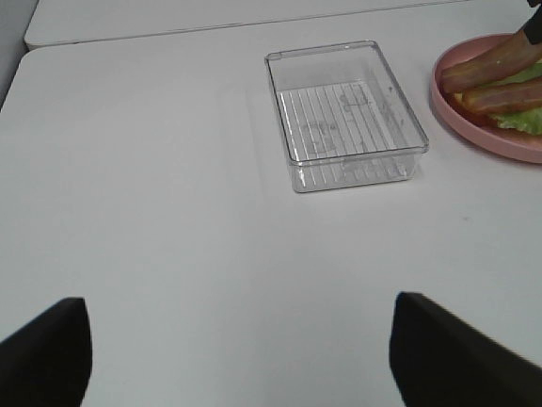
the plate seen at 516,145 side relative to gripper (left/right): Right
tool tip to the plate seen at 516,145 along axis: 14 in
